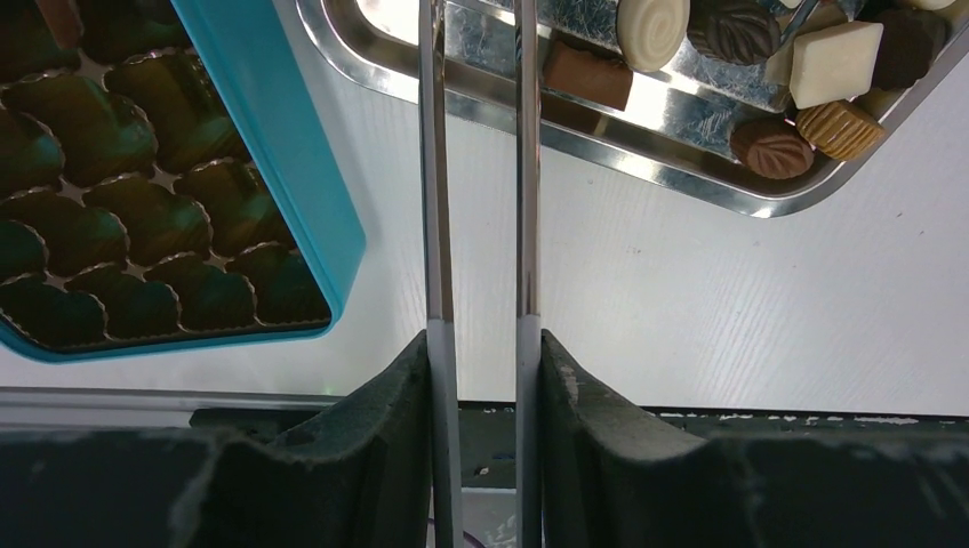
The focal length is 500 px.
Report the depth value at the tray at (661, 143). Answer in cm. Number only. 23.0
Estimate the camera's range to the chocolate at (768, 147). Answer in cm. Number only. 21.8
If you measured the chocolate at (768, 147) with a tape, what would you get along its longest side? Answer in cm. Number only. 3.4
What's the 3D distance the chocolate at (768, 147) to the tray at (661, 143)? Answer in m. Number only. 0.046
